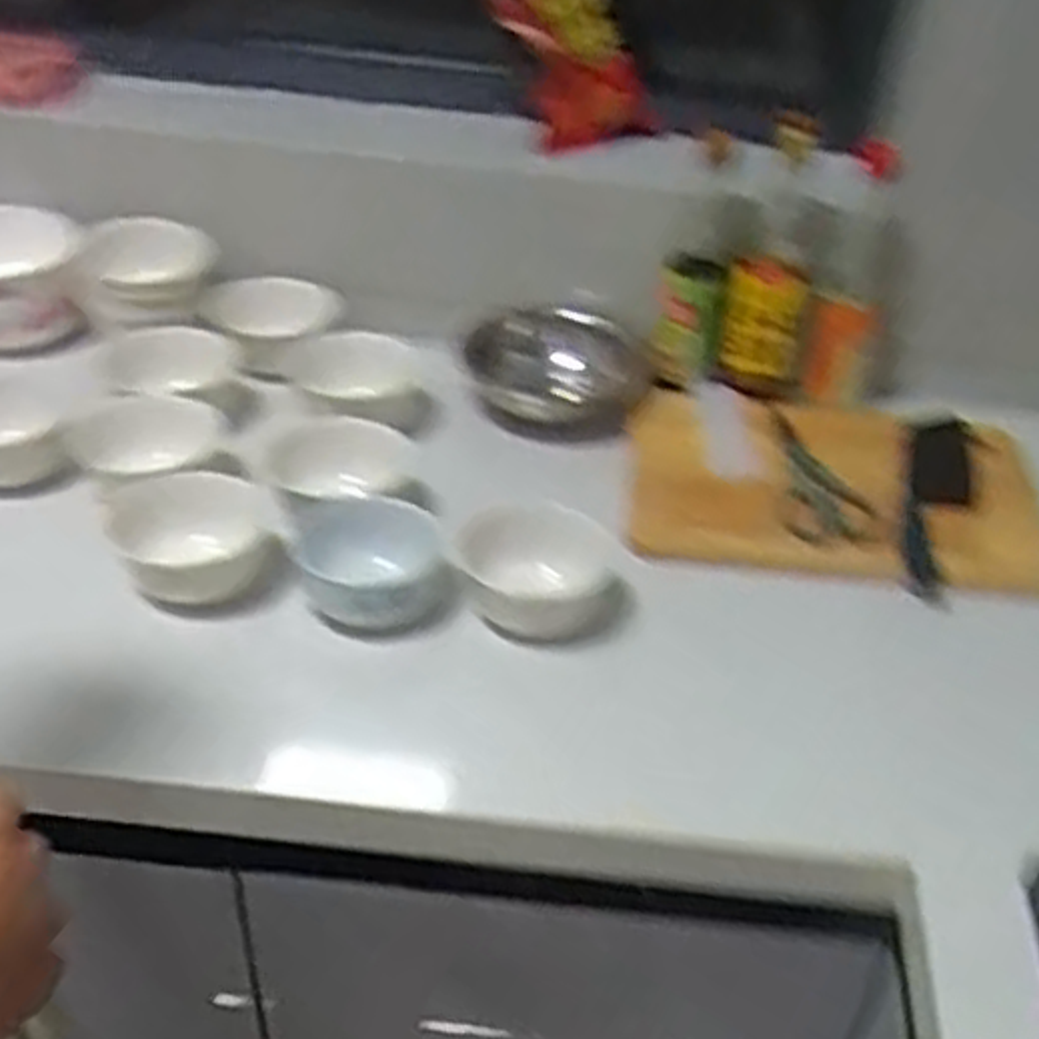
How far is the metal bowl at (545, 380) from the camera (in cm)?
110.1
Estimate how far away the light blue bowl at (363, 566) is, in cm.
88.2
